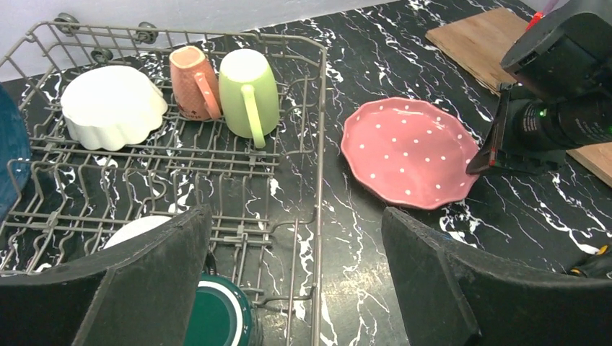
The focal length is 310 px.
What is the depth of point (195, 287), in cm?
12.9
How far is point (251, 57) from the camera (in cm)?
39.2
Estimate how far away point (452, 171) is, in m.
0.444
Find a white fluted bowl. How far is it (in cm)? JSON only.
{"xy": [113, 104], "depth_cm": 42.0}
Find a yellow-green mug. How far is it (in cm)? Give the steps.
Pixel: (247, 83)
Opposite edges: (241, 49), (257, 147)
Apparent size = sqrt((257 - 241)^2 + (147 - 49)^2) = 99 px
True size ≈ 12.7 cm
Depth = focal length * true size / apparent size = 310 * 12.7 / 99 = 39.8 cm
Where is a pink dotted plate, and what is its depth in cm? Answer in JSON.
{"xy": [408, 147], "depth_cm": 46.5}
